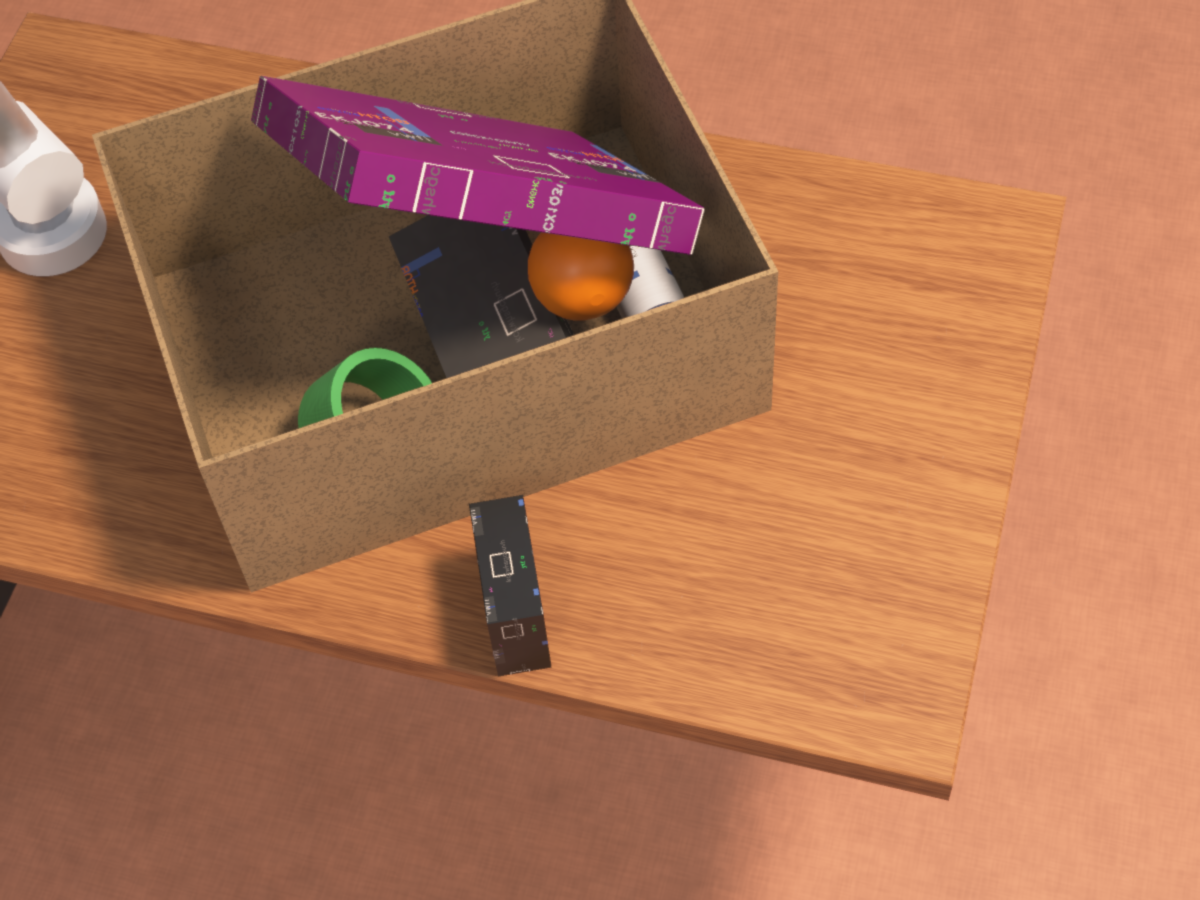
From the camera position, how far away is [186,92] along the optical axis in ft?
5.457

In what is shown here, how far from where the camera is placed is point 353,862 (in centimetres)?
208.0

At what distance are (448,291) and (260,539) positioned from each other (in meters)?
0.234

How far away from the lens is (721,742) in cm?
135.5

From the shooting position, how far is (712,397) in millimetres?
1426

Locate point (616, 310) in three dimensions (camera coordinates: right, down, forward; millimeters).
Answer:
(13, -106, 1522)

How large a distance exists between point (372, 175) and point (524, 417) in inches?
8.48

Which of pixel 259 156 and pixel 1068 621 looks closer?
pixel 259 156

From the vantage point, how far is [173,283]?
155.5 centimetres

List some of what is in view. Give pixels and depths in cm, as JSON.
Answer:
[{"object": "box", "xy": [471, 167], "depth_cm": 125.9}]

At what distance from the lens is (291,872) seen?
207.8cm

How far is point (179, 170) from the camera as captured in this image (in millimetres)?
1473

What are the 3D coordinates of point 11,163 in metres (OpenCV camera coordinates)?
(-0.435, -0.212, 1.473)

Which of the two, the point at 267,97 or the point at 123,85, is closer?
the point at 267,97

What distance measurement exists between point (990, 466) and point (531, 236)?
400 millimetres

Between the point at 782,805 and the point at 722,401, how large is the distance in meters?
0.779

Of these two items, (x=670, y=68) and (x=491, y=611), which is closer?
(x=491, y=611)

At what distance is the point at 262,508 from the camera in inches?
52.36
